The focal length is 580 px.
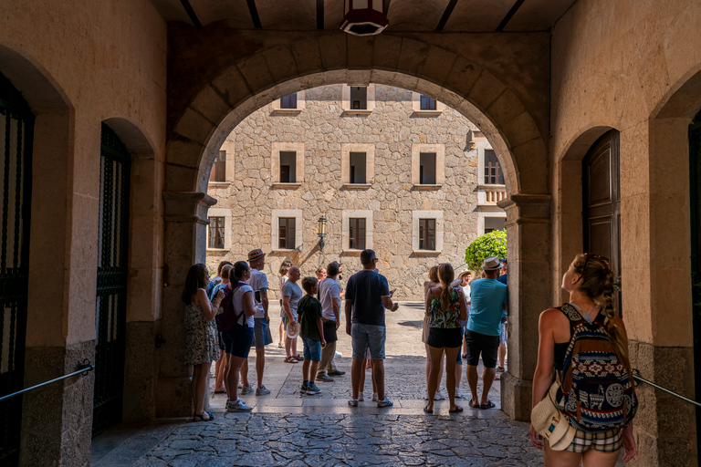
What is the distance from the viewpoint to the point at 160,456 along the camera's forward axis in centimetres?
451

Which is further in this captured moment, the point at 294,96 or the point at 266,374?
the point at 294,96

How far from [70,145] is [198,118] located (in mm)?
2155

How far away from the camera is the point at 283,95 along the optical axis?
6.62 meters

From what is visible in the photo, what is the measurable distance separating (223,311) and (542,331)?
155 inches

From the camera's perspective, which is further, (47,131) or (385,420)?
(385,420)

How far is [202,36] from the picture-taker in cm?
604

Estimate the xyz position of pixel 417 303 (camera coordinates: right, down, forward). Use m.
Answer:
(2.59, 2.69, 22.36)

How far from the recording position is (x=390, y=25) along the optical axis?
19.9 feet

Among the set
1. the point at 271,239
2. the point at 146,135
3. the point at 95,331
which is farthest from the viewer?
the point at 271,239

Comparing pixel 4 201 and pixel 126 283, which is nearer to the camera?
pixel 4 201

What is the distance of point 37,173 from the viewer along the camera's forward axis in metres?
3.89

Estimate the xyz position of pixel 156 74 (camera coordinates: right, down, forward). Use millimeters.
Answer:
(-1899, -1559, 5676)

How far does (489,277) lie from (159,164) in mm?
3622

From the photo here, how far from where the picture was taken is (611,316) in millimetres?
2701

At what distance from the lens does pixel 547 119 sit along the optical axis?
6.02 metres

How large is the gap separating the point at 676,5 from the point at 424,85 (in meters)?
3.02

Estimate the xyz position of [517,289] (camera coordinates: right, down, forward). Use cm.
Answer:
(170, 57, 590)

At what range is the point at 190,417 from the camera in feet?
18.7

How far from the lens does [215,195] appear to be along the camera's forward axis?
2297cm

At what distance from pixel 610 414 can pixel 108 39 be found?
4.33 meters

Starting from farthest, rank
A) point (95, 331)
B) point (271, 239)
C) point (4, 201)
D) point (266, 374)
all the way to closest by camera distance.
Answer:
point (271, 239) > point (266, 374) > point (95, 331) > point (4, 201)

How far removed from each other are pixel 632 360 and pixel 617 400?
66.6 inches
